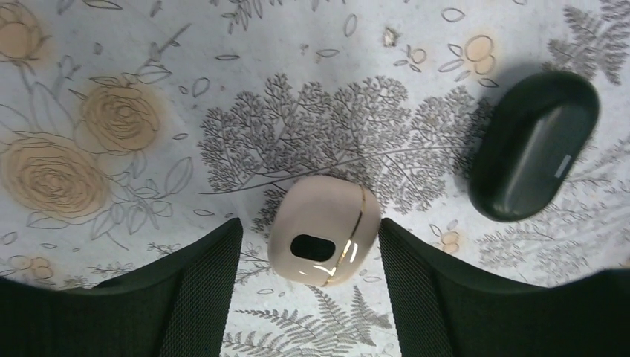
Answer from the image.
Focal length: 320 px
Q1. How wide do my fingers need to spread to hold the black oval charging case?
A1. Approx. 3.6 centimetres

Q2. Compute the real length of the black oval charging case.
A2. Approx. 6.4 centimetres

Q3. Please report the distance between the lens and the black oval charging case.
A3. Approx. 11.8 centimetres

